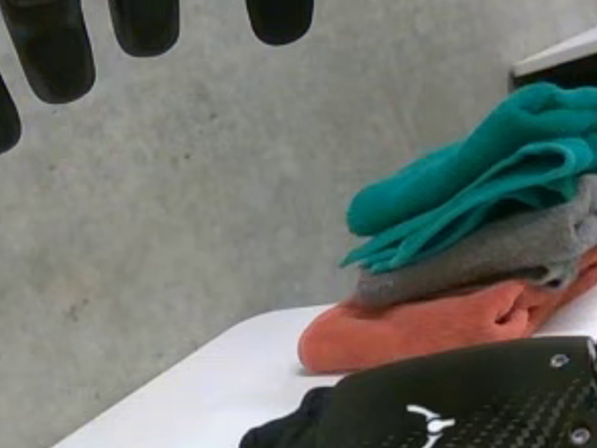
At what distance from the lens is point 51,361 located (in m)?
0.78

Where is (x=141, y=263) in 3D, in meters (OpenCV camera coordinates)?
(-0.173, 0.045, 0.887)

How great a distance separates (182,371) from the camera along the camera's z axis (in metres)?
0.85

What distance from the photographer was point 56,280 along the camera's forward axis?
0.80 metres

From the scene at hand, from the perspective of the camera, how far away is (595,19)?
7.384 feet

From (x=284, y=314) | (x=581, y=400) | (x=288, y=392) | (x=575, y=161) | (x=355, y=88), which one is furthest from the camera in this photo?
(x=355, y=88)

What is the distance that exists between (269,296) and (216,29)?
0.34 m

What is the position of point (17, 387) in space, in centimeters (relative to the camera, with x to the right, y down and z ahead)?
(-26.6, 15.6, 74.3)

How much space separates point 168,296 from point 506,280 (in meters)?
0.44

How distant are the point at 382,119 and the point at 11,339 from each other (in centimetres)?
75.2

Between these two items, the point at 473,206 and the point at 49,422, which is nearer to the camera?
the point at 473,206

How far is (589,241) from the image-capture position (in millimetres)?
574

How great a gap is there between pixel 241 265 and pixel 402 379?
762 mm

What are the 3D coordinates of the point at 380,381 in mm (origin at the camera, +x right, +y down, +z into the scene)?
(27, 52, 261)

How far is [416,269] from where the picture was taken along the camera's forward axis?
632mm

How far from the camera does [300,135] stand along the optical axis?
114.9cm

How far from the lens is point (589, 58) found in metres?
1.66

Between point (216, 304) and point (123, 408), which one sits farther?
point (216, 304)

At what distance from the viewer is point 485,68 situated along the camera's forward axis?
65.27 inches

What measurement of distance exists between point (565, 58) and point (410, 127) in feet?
1.59

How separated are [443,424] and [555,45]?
173.4cm

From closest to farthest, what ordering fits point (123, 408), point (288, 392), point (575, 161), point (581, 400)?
point (581, 400) → point (575, 161) → point (288, 392) → point (123, 408)

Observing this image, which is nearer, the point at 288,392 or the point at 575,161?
the point at 575,161
